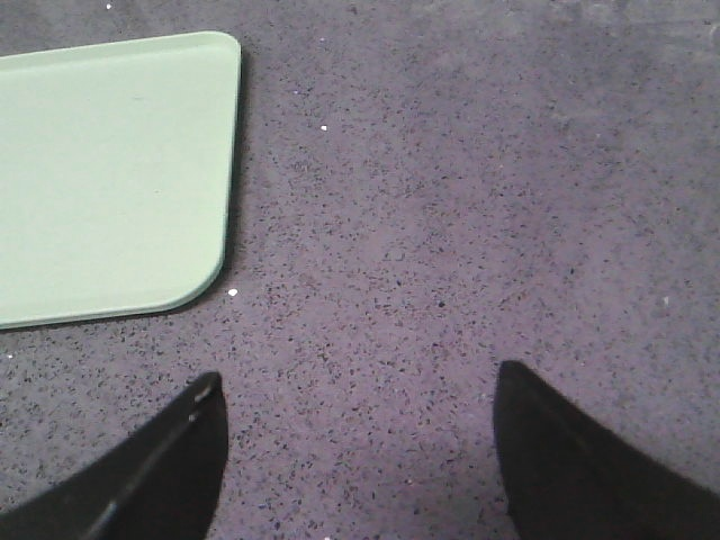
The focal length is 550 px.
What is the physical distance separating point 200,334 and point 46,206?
156mm

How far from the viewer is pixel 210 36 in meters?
0.454

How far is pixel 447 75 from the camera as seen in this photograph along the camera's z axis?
41.2cm

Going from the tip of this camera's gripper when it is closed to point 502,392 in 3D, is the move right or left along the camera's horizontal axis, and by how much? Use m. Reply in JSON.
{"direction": "right", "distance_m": 0.025}

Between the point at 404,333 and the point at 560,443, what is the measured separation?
0.206 meters

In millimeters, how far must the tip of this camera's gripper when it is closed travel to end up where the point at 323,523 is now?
149

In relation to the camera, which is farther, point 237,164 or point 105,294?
point 237,164

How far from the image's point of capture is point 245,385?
28.0 cm

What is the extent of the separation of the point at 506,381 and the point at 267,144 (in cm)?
31.3

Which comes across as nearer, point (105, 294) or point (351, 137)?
point (105, 294)

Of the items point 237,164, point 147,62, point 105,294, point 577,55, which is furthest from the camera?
point 147,62

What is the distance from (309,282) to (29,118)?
0.907 feet

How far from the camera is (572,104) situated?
1.248 feet

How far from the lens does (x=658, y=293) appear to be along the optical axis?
0.946ft

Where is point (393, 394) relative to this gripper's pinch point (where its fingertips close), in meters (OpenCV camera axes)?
(0.015, 0.035, 0.153)

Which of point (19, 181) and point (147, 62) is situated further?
point (147, 62)

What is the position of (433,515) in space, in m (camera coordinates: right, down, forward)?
(0.033, 0.110, 0.237)

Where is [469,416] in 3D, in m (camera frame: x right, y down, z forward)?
(0.053, 0.075, 0.260)

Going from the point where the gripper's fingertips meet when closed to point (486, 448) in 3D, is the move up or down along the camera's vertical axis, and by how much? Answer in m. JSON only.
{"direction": "down", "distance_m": 0.054}

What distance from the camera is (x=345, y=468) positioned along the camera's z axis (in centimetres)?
25.2

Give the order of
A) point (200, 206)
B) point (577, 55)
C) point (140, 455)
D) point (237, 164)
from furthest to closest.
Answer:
point (577, 55) > point (237, 164) > point (200, 206) > point (140, 455)

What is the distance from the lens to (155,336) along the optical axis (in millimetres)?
303

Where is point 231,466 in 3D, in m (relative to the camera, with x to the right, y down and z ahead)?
(-0.058, 0.097, 0.257)

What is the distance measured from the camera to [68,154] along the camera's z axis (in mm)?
396

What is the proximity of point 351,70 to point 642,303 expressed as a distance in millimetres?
266

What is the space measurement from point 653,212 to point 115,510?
12.82 inches

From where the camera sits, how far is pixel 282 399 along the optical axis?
10.77 inches
